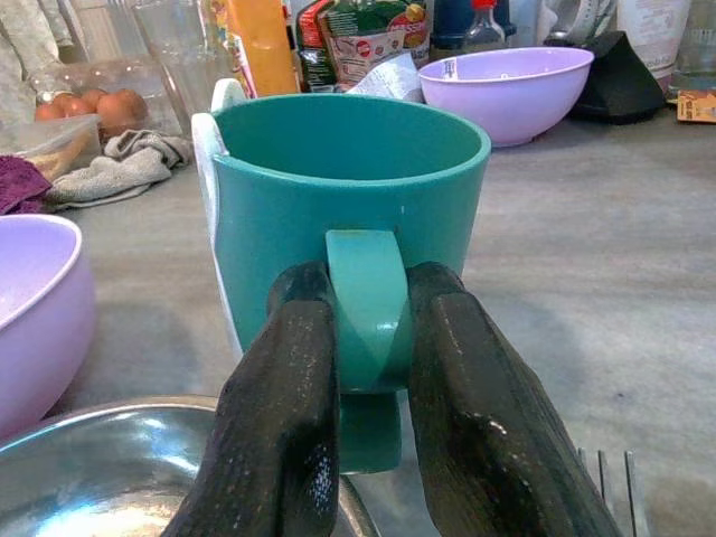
- Let me know the depth of pixel <321, 138>. Use cm. Digits only.
= 17.8
- Let me know the depth of the teal mug @ <348, 252>. Use cm. Digits only.
= 9.5
- Let me know the depth of pixel <550, 212>. Use cm. Digits only.
= 28.7
- Let me know the depth of pixel <587, 316>. Use cm. Digits only.
= 20.0
- Let me know the depth of pixel <286, 187>. Use cm. Digits only.
= 9.8
- Let me know the depth of pixel <538, 133>. Use cm. Digits only.
= 38.7
- depth check: pixel <696, 201> beyond pixel <96, 130>?
= No.
- how far between pixel <321, 138> and the teal mug @ <348, 252>
Use cm. Digits only.
= 9.6
